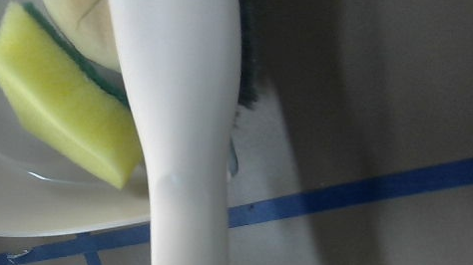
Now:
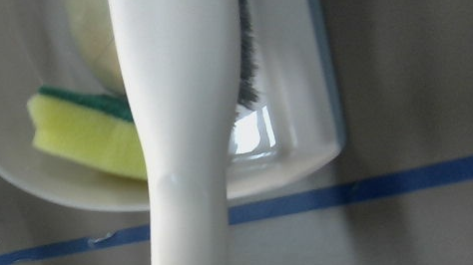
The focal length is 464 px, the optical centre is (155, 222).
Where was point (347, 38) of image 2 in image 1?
hidden
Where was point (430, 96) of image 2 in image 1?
[314, 120]
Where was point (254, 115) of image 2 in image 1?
hidden
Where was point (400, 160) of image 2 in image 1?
[291, 183]
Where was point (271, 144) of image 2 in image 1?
hidden
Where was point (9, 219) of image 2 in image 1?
out of view
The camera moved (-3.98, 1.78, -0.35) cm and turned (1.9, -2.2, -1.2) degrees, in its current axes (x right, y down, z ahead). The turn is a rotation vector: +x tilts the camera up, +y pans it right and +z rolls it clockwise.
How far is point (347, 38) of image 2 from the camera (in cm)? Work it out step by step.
Match in image 1: hidden, so can't triangulate
Depth by eye ≈ 19.3 cm
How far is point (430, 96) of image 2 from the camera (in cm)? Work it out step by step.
Match in image 1: (314, 120)
Lens distortion: small
With the camera's turn undone = (314, 120) rotated by (-1.9, 2.2, 1.2) degrees = (335, 138)
Disparity in x = 335 − 430 = -95 px
Pixels from centre = 335 − 155 = 180 px
Depth = (focal length × move right − pixels from centre × move ahead) / disparity = (464 × (-3.98) − 180 × (-0.35)) / (-95) = (-1846.72 − (-63)) / (-95) = -1783.72 / (-95) = 18.8 cm
